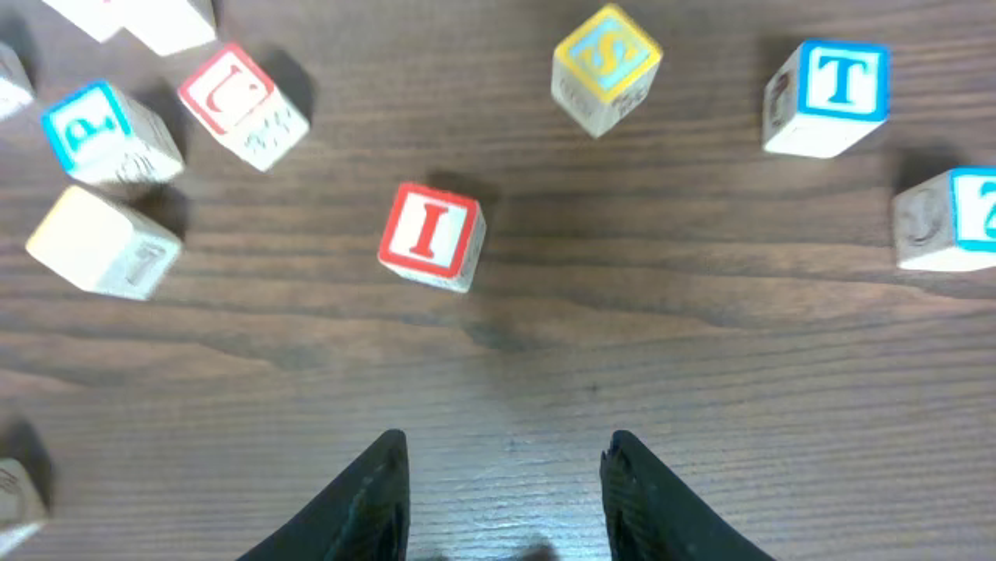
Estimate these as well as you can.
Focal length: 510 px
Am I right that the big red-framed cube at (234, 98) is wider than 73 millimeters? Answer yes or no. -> No.
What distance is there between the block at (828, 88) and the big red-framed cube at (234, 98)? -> 220 millimeters.
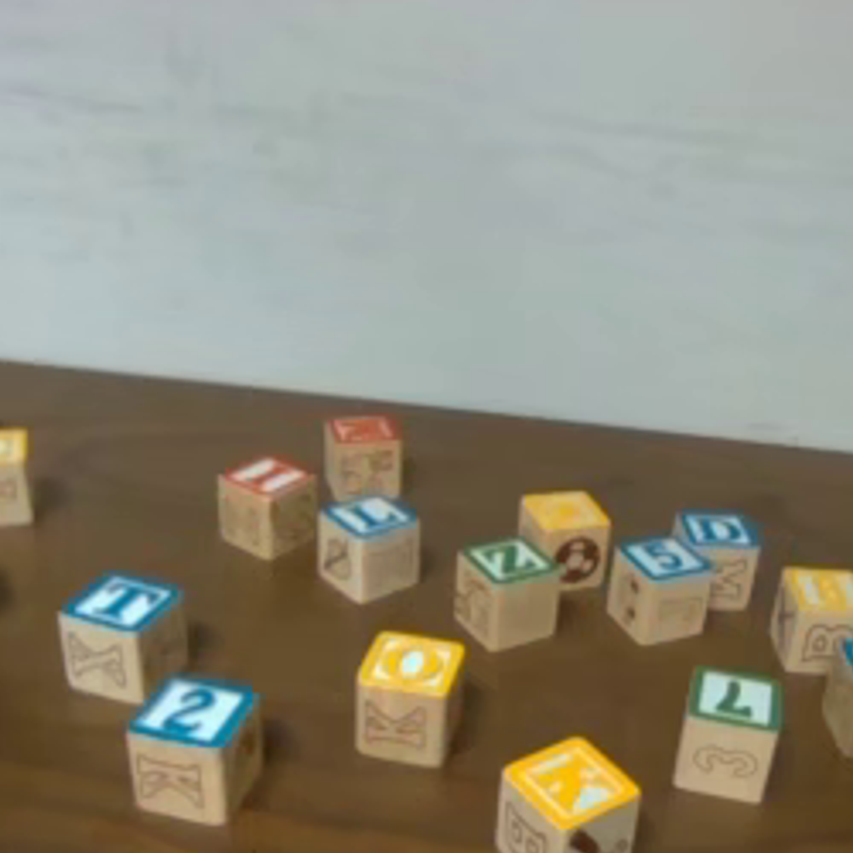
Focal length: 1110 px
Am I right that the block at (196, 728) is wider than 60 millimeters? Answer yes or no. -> No.
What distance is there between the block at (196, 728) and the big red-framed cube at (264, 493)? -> 151 millimeters.
